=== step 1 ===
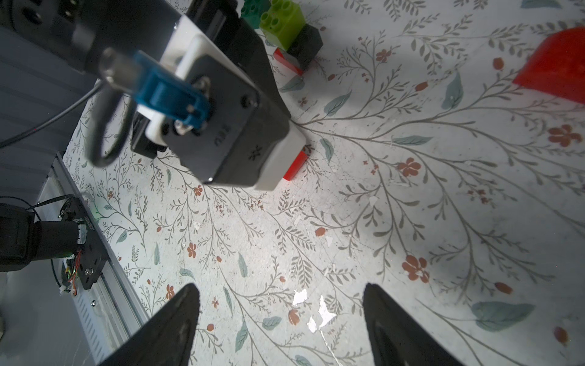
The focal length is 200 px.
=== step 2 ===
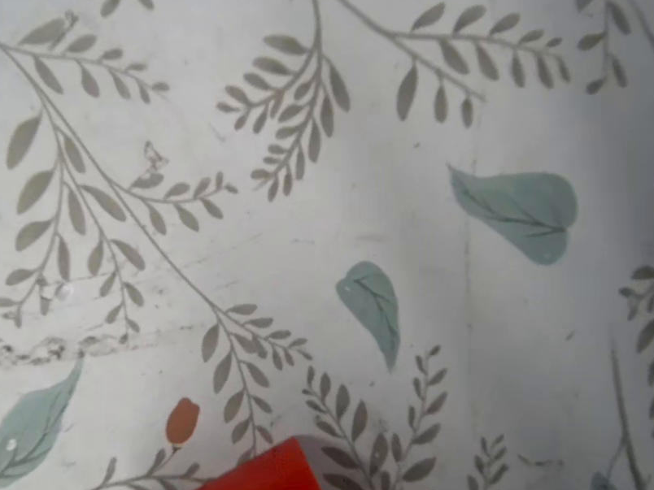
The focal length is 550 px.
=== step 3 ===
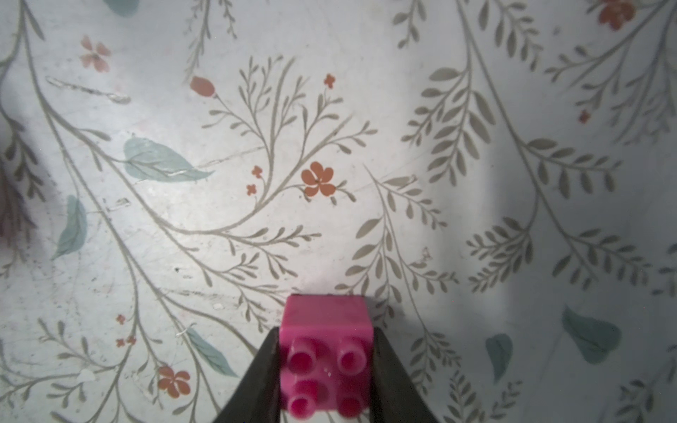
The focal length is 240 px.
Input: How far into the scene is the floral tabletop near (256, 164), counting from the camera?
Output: About 8.9 centimeters
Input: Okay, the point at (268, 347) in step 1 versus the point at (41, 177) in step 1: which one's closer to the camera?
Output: The point at (268, 347) in step 1
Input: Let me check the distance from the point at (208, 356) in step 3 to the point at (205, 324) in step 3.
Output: About 1.5 centimeters
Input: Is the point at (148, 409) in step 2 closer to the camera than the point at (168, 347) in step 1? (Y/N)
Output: N
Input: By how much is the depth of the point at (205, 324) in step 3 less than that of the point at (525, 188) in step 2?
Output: 2.9 centimeters
